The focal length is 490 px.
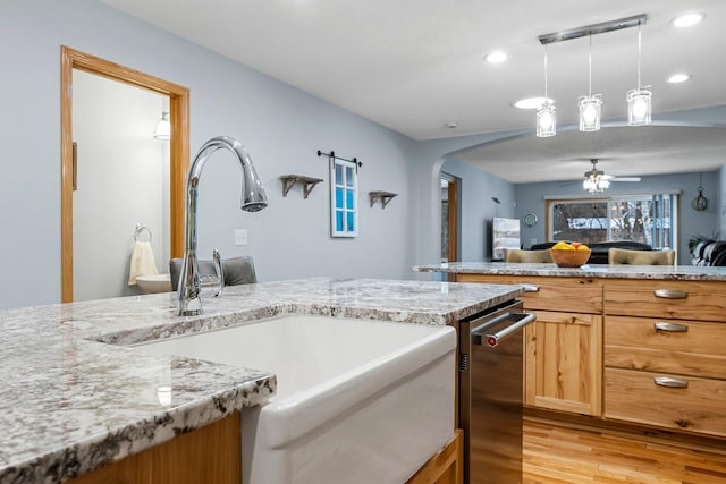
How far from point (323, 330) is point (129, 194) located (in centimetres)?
305

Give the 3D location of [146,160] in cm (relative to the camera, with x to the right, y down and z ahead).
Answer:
(-169, -64, 385)

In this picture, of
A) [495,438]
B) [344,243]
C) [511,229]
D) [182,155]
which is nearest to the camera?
[495,438]

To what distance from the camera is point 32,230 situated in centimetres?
220

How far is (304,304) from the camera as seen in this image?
4.19 ft

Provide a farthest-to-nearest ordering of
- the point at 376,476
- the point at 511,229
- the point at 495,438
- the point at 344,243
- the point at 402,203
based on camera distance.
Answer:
the point at 511,229, the point at 402,203, the point at 344,243, the point at 495,438, the point at 376,476

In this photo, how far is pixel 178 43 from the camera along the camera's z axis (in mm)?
2885

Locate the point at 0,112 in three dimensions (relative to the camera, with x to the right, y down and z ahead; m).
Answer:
(-1.55, -0.55, 2.10)

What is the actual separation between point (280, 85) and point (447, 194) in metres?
4.08

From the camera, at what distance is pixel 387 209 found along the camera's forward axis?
5.07 m

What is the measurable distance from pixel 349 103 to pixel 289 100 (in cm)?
67

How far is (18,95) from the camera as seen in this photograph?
2.16 meters

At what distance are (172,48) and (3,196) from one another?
1265 mm

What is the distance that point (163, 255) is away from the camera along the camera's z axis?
3941 mm

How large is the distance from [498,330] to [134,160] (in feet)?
10.9

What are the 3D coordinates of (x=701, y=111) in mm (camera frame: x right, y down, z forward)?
(2964, -1142, 4312)

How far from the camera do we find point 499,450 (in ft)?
4.74

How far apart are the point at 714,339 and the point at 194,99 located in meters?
3.09

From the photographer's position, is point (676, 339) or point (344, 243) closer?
point (676, 339)

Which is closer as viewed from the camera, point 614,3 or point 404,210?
point 614,3

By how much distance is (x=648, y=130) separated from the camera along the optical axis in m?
5.52

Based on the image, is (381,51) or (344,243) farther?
(344,243)

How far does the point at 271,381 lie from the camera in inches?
22.8
